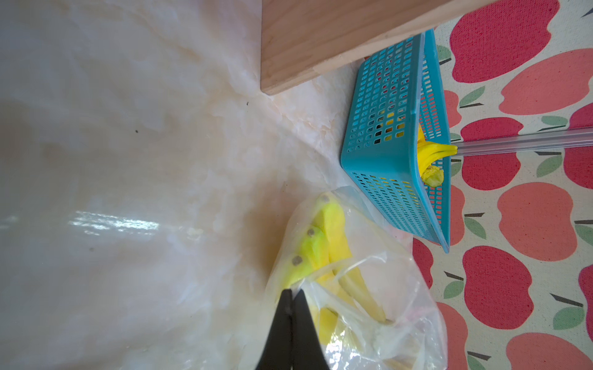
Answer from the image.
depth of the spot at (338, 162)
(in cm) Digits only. 30.5
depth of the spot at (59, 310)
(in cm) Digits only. 9.8
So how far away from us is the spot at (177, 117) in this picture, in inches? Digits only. 5.5
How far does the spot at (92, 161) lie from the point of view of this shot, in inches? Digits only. 4.2
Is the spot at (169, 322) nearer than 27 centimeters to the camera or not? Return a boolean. True
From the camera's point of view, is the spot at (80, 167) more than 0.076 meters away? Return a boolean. True
